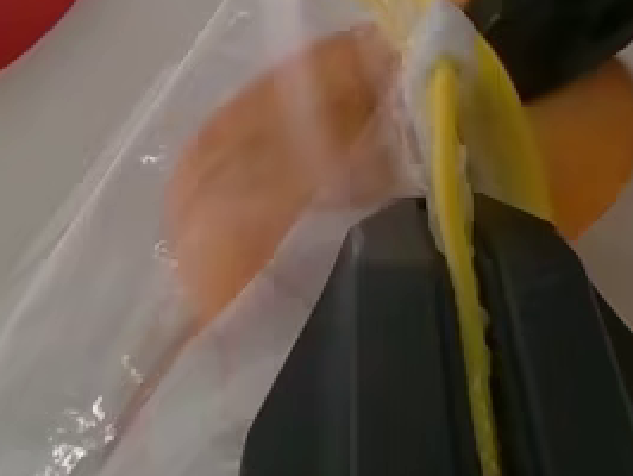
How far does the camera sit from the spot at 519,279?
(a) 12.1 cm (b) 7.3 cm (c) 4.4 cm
b
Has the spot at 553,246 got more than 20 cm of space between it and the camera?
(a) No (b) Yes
a
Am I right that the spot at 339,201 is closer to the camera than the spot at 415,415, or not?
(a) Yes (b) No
b
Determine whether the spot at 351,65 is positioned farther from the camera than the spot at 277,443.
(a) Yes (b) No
a
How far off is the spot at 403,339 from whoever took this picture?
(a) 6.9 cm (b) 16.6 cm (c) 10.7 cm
a
